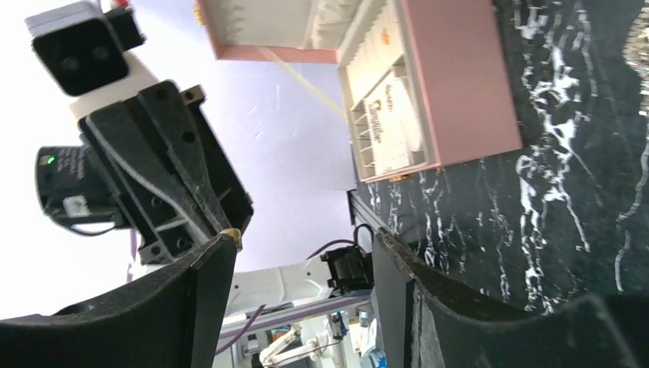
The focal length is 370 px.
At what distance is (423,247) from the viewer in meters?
0.577

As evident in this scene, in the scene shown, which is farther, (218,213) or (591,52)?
(591,52)

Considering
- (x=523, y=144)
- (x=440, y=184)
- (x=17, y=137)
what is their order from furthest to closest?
(x=17, y=137) > (x=440, y=184) > (x=523, y=144)

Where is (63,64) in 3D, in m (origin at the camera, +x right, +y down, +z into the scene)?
(-0.151, -0.069, 0.214)

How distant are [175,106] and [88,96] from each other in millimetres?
58

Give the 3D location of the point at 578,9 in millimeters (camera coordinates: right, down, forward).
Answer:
(164, -112, 243)

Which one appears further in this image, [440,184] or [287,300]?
[287,300]

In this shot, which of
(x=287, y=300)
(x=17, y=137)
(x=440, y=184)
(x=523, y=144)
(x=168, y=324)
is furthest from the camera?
(x=17, y=137)

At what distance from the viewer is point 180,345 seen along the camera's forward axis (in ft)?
0.306

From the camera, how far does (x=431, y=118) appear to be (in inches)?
11.97

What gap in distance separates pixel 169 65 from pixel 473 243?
28.07 inches

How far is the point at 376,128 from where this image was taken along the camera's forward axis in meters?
0.435

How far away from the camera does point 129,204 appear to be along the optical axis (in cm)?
23.7

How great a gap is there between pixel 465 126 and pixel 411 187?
273mm

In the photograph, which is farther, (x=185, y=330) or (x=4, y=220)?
(x=4, y=220)

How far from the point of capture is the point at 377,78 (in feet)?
1.405

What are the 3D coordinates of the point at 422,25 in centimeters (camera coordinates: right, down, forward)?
(8.0, -12.9, 30.7)

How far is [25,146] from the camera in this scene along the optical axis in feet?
2.540

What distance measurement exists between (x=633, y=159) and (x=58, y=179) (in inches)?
15.17

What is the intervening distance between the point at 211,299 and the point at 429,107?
24.2cm

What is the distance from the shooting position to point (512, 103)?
0.319m

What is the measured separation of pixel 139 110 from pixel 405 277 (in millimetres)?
195

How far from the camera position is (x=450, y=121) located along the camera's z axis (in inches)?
12.08
